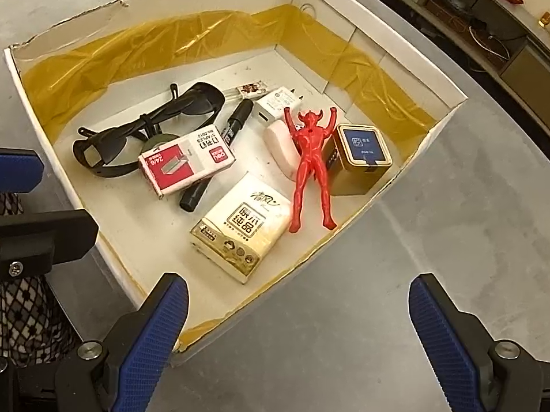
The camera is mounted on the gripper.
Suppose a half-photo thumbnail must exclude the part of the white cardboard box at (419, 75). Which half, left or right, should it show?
Left.
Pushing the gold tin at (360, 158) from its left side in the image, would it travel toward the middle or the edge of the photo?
The edge.
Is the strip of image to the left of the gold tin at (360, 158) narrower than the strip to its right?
No.
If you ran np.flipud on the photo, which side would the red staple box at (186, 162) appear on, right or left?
Left.
